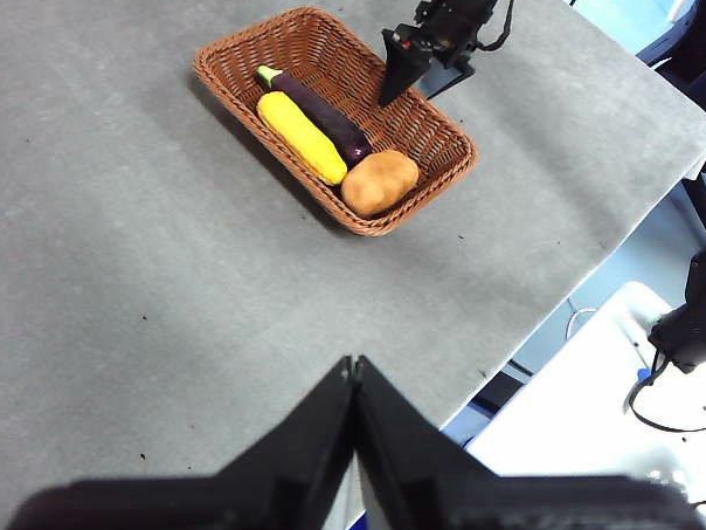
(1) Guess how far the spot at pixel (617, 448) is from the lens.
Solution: 521 millimetres.
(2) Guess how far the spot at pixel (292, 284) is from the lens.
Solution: 534 millimetres.
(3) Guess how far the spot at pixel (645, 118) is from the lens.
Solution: 792 millimetres.
